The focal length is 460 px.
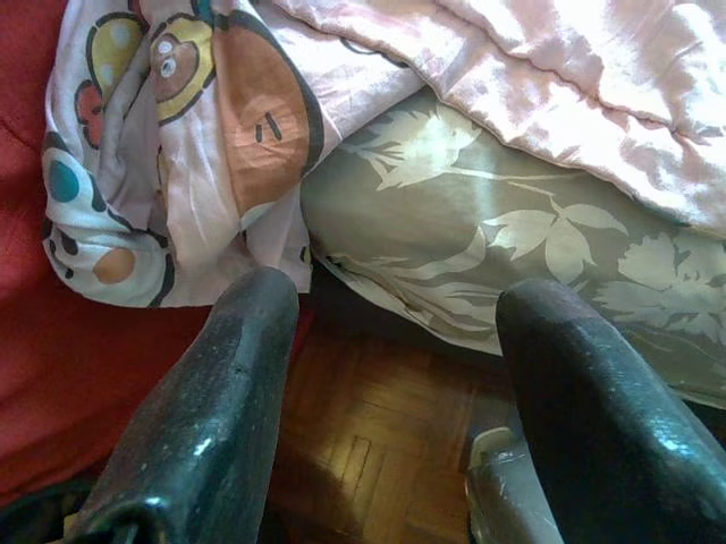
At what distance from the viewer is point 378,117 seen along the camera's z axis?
1.031 feet

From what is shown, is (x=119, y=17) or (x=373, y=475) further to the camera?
(x=373, y=475)

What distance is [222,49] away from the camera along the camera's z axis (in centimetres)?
28.9

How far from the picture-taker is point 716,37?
266 mm

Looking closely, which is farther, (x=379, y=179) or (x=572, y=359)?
(x=379, y=179)

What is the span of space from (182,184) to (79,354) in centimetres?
21.1

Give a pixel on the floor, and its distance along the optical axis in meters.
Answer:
(374, 443), 0.653 meters

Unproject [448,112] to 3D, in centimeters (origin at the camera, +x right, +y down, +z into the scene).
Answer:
(5.9, -10.8, 30.8)

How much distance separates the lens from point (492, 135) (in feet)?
0.99

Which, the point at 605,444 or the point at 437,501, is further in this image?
the point at 437,501

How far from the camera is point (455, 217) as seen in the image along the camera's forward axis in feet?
1.04

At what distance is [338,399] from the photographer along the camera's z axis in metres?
0.69

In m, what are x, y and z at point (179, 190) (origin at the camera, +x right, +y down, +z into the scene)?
(-0.117, -0.053, 0.294)

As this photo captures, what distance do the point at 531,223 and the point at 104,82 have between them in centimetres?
31.3

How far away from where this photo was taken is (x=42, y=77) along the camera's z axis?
12.59 inches

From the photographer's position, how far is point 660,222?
0.918 ft

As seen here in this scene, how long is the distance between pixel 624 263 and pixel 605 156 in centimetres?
7.2

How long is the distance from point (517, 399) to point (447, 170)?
23.7 centimetres
